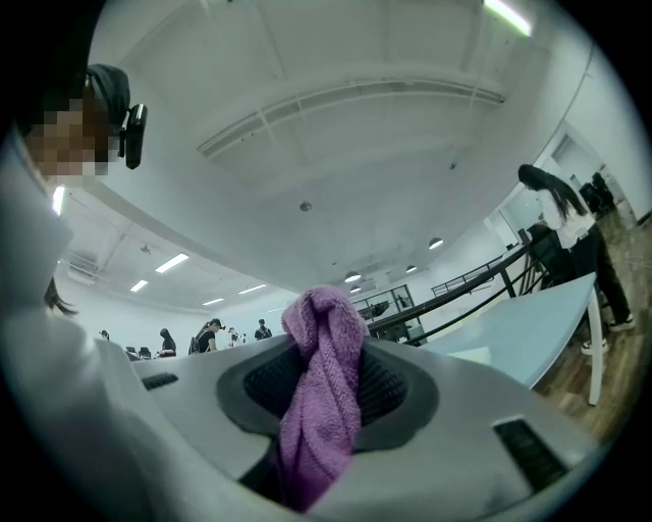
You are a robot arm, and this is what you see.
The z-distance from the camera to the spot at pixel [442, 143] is 2438 millimeters.
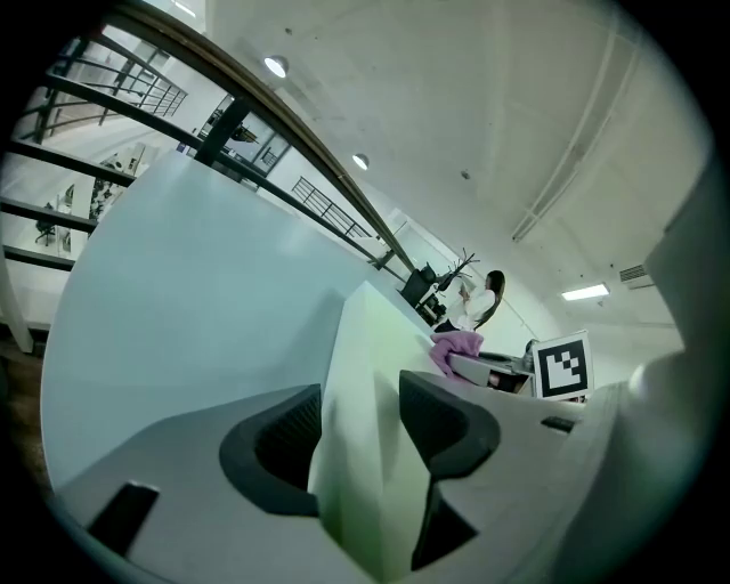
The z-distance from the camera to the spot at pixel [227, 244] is 185 millimeters.
